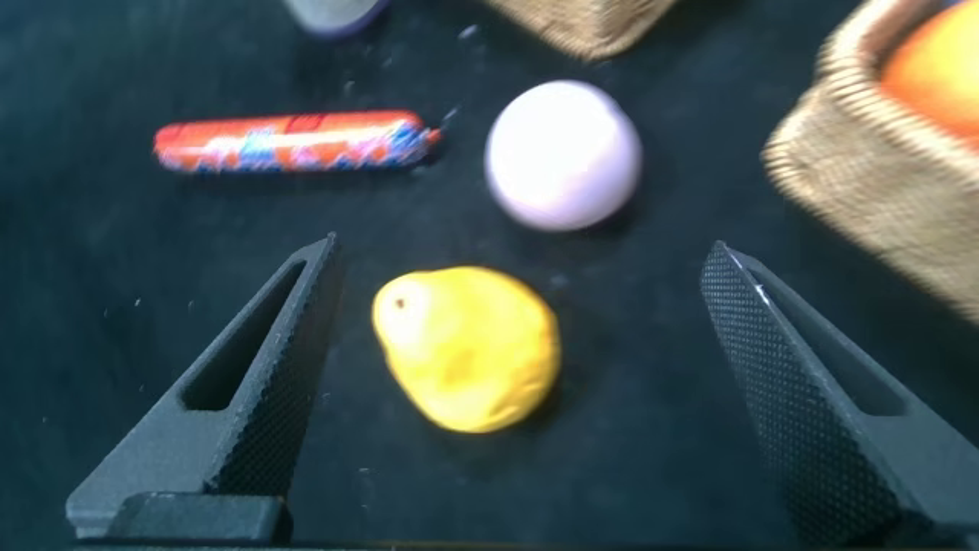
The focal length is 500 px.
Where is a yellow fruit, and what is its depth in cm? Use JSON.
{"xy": [465, 351], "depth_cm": 17.6}
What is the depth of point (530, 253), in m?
0.25
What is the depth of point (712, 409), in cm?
21.5
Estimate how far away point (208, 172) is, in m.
0.29
